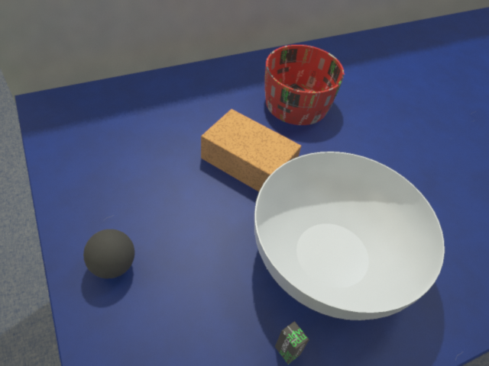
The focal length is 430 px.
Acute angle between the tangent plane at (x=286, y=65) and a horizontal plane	84°
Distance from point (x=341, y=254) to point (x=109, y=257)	0.30 m
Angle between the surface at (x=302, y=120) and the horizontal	79°
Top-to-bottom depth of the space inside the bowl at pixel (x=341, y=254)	0.08 m
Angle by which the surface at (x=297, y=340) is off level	0°
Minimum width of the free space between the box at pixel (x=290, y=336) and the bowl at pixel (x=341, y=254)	0.02 m
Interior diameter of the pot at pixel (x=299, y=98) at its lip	0.13 m
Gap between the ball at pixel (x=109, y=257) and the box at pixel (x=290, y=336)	0.19 m
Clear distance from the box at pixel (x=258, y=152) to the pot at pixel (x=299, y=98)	0.07 m
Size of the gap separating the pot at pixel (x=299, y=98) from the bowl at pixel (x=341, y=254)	0.13 m
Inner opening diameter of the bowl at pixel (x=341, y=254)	0.22 m
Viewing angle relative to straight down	39°
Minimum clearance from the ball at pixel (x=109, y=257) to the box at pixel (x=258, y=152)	0.18 m
